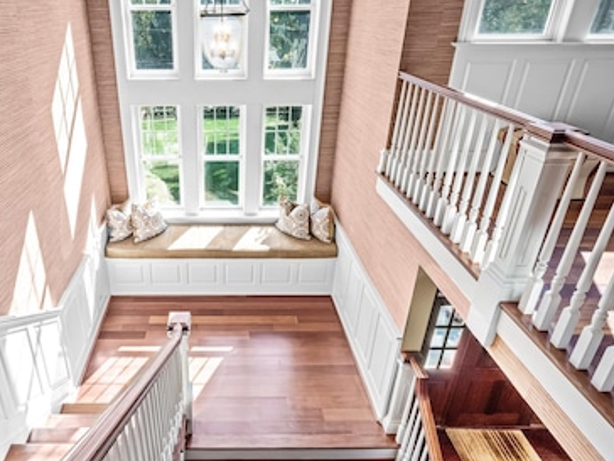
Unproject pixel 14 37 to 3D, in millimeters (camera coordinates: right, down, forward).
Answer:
(-1822, -1195, 2077)

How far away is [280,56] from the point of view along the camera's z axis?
4273 millimetres

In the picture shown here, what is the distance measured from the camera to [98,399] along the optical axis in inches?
136

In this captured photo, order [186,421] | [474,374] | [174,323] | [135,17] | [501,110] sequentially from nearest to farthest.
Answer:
[501,110], [174,323], [186,421], [135,17], [474,374]

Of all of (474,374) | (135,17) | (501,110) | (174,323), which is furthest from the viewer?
(474,374)

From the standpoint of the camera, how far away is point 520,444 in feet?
15.8

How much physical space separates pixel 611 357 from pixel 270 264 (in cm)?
348

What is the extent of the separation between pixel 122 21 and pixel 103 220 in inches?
86.6

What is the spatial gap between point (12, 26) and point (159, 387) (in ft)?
7.51

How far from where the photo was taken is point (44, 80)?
2.56 m

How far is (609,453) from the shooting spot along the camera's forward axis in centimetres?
164

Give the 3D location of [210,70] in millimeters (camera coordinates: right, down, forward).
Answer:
(-1081, -1771, 4163)

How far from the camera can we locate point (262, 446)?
11.1 feet

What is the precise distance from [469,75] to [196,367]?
3.45 meters

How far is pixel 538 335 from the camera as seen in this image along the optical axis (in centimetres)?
191

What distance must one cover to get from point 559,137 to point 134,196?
4.21m

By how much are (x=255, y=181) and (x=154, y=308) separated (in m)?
1.91

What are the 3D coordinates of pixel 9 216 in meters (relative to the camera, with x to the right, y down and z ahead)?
(-1.78, -0.07, 2.10)

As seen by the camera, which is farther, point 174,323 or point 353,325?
point 353,325

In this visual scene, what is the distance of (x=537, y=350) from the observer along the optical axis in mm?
1873

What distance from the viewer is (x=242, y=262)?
4723mm

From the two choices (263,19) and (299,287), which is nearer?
(263,19)

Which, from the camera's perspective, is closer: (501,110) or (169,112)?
(501,110)
